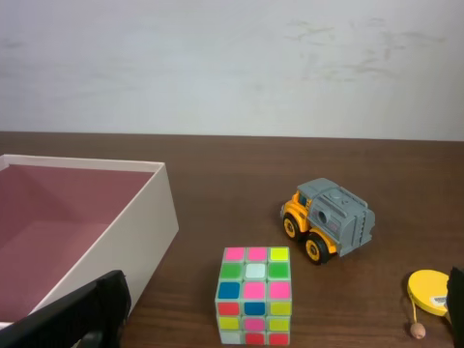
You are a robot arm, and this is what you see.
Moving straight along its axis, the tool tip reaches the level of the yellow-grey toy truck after 0.19 m.
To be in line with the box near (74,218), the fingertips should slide 0.25 m left.
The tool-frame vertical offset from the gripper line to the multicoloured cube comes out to 0.11 m down.
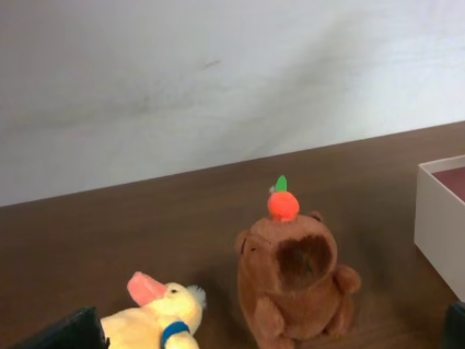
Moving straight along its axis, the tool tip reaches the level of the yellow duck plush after 0.12 m.
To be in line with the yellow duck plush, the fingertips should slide 0.09 m left.
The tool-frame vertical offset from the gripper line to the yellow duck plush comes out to 0.13 m down.
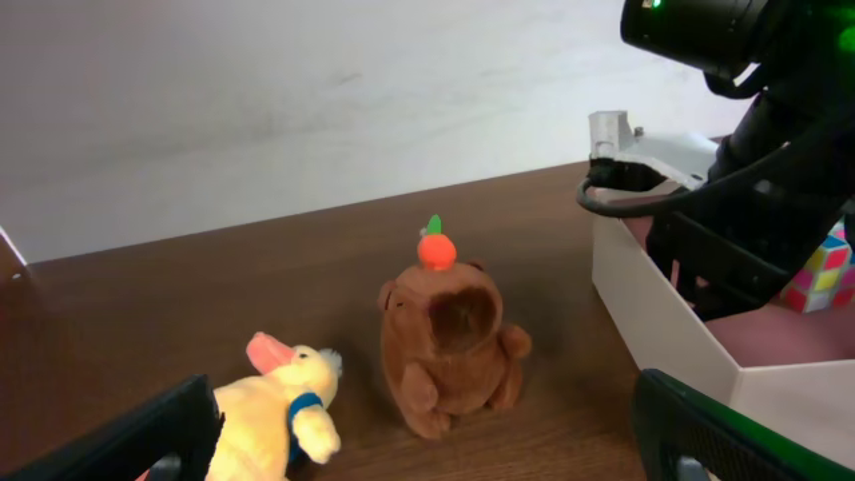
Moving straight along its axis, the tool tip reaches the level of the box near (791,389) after 0.06 m.
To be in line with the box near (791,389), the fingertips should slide 0.15 m right.
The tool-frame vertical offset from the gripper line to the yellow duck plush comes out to 0.13 m down.
